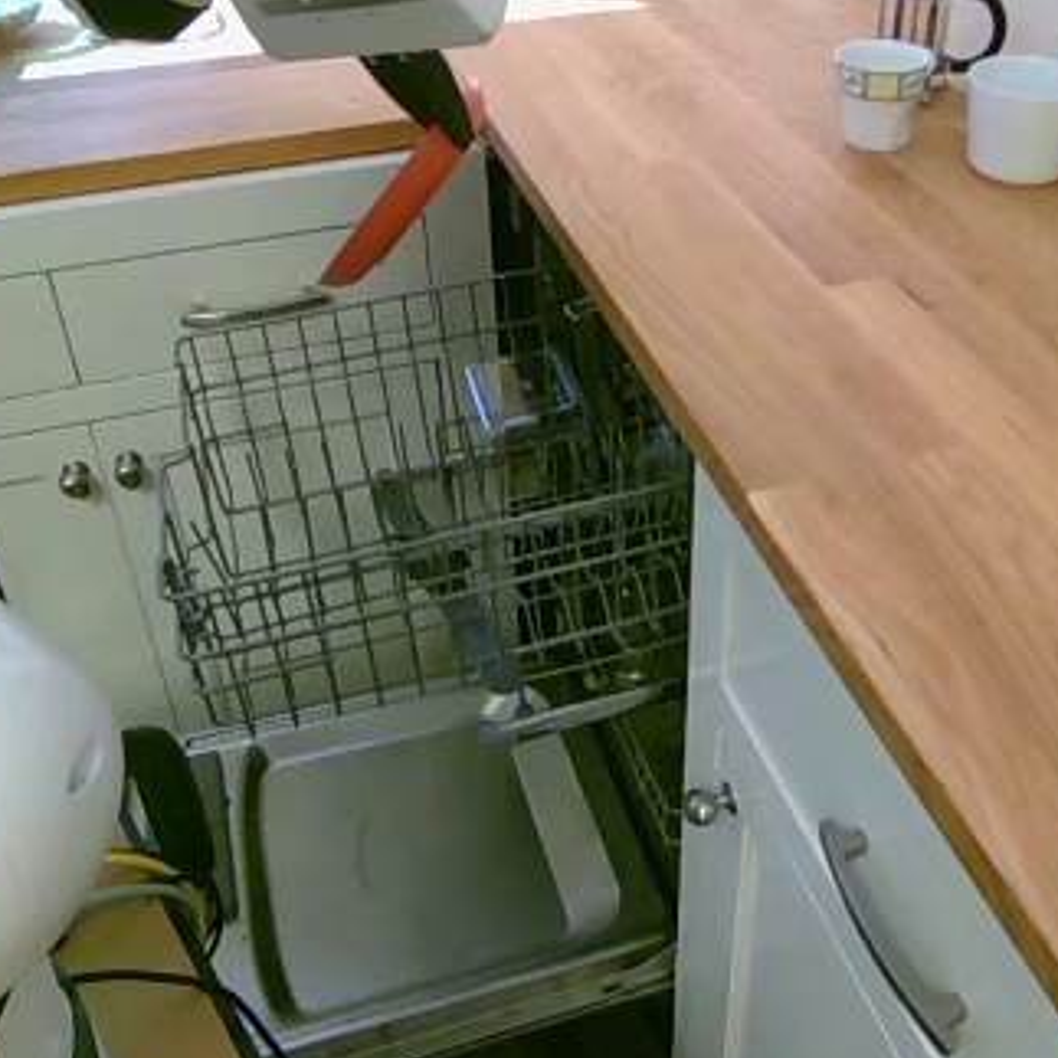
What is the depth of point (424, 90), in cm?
85.4
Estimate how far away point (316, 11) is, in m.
0.814
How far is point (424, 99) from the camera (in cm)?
86.4
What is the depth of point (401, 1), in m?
0.771
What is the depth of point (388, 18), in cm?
79.0
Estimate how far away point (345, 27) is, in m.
0.815
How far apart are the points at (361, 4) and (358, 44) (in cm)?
3.8
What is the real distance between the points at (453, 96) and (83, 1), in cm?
29.8
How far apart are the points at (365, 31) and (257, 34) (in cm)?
9.8
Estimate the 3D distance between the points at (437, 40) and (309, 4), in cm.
9.4
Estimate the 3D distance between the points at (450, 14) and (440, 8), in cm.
0.7
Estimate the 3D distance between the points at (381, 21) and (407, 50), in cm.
3.2
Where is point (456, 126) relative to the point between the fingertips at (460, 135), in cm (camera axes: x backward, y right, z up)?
1.9, 0.0, 0.3
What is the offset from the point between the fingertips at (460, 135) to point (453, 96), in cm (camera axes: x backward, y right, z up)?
2.9, -0.1, 2.2
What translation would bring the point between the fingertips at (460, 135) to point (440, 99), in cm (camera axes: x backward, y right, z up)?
4.2, -0.8, 1.7
